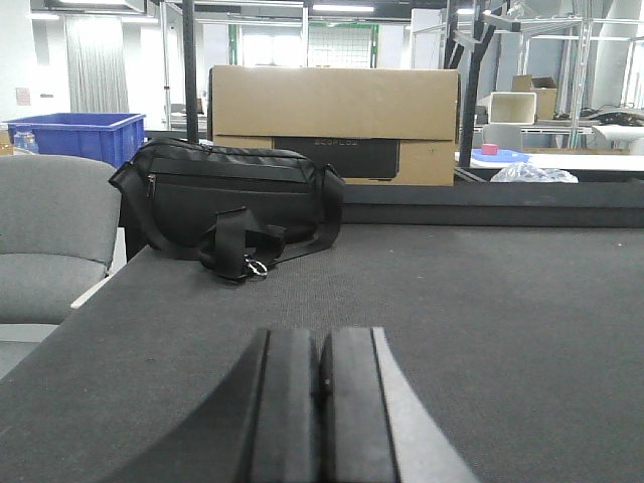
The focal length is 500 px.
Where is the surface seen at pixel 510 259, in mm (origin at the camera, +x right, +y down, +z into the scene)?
(296, 60, 740)

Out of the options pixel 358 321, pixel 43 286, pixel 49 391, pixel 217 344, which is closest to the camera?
pixel 49 391

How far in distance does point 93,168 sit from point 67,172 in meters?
0.061

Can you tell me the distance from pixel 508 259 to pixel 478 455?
0.452 metres

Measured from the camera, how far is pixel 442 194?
0.907m

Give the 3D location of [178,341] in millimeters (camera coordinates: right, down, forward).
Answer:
(-129, 121, 490)

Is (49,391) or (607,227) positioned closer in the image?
(49,391)

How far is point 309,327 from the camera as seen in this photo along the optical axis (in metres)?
0.517

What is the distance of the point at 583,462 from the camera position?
0.329 meters

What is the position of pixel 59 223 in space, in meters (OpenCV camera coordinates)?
(-0.581, 0.012, 1.163)

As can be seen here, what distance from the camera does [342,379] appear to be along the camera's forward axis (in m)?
0.088

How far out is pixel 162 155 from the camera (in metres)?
0.761

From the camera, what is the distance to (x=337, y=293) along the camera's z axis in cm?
60.6

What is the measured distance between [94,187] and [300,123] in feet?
1.809

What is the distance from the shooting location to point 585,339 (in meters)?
0.500

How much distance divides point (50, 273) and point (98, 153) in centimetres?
44.2

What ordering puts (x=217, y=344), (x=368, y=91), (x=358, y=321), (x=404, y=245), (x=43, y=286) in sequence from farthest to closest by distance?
(x=43, y=286), (x=368, y=91), (x=404, y=245), (x=358, y=321), (x=217, y=344)

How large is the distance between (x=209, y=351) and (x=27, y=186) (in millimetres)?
917

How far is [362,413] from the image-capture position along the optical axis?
0.264 ft

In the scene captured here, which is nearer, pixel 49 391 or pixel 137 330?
pixel 49 391

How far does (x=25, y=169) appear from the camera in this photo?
3.830 feet

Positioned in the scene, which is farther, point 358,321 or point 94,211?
point 94,211

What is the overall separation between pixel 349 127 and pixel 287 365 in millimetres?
839
